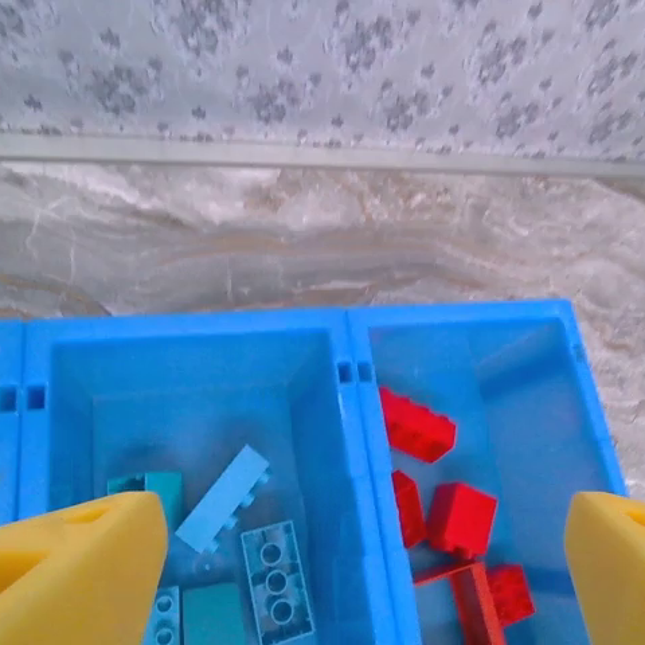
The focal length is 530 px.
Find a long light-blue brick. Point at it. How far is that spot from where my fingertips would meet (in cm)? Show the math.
Where the fingertips would meet: pixel (364, 521), depth ≈ 9.3 cm
Long light-blue brick: pixel (223, 500), depth ≈ 30.5 cm
Forward = object depth − fingertip depth = 30.5 − 9.3 = 21.2 cm
Right of the fingertips ≈ -7.9 cm
Down from the fingertips ≈ 6.8 cm
Straight-line distance = √(forward² + right² + down²) = √(21.2² + (-7.9)² + 6.8²) = 23.6 cm
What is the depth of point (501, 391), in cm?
38.9
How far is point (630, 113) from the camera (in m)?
0.523
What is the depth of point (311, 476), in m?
0.323
